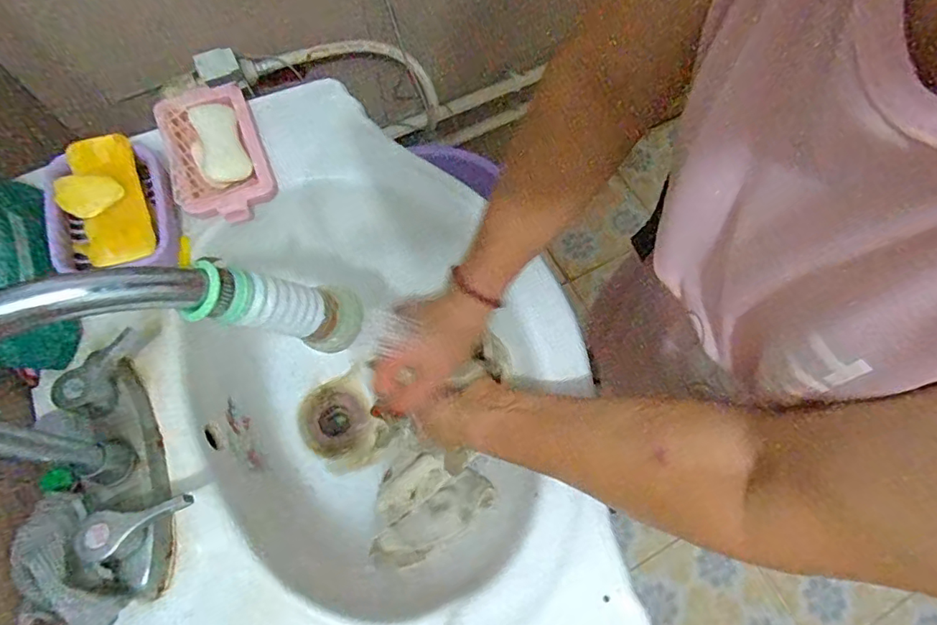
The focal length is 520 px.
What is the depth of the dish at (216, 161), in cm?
50.8
